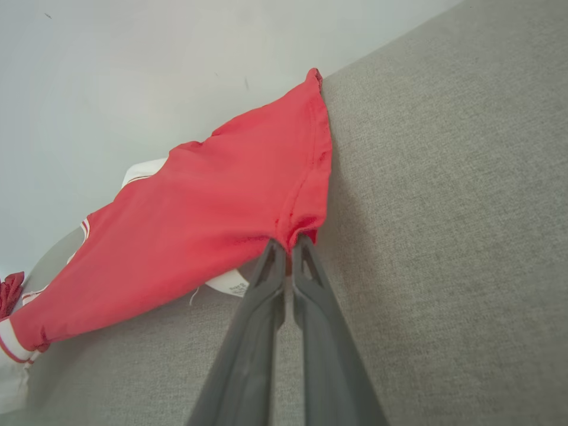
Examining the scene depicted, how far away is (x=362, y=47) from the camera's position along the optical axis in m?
0.45

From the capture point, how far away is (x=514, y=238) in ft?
0.39

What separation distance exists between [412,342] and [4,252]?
4.050 feet

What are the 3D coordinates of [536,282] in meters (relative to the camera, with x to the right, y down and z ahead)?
(0.100, 0.027, 0.104)

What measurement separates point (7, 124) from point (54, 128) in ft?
0.32

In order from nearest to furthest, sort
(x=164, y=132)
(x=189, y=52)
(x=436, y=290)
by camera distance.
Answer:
1. (x=436, y=290)
2. (x=189, y=52)
3. (x=164, y=132)

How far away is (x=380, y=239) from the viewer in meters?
0.15

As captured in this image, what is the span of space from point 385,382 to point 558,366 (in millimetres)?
61

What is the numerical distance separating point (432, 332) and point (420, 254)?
0.04m

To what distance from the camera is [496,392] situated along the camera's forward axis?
0.09 metres

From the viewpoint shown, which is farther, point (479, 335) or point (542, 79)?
point (542, 79)

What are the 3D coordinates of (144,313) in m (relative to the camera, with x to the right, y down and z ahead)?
(-0.113, 0.082, 0.233)

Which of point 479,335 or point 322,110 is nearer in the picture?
point 479,335

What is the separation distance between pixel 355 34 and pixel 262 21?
0.452ft

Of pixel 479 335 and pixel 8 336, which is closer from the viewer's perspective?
pixel 479 335

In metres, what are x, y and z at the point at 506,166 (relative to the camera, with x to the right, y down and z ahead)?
(0.113, -0.024, 0.140)

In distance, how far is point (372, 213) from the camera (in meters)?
0.17

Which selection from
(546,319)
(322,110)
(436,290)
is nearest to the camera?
(546,319)

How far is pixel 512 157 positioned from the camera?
0.14 meters

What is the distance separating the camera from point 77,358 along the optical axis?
25.5 centimetres

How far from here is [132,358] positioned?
21.1 centimetres

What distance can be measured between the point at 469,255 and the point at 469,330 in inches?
1.34

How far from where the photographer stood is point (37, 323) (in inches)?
9.09
